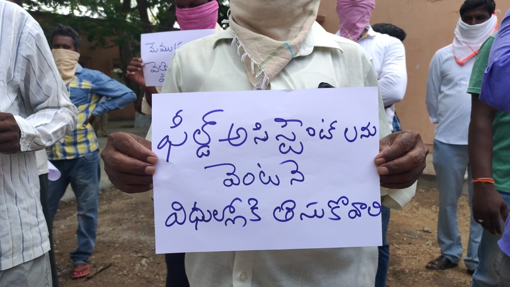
Prompt: the black sandal at (441, 264), width
Response: 0.09 meters.

Prompt: Seen from the camera, which is farther off, the black sandal at (441, 264) or the dark trousers at (49, 223)?
Response: The black sandal.

Prompt: Not the length, the width: how wide is the white face mask at (65, 63)?
Response: 0.15 meters.

Prompt: Could you tell me how long the man wearing white face mask at (82, 140) is in the real world?
Response: 1.57 meters.

Prompt: Can you measure the black sandal at (441, 264) to the white face mask at (65, 63)?
Response: 2.72 meters.

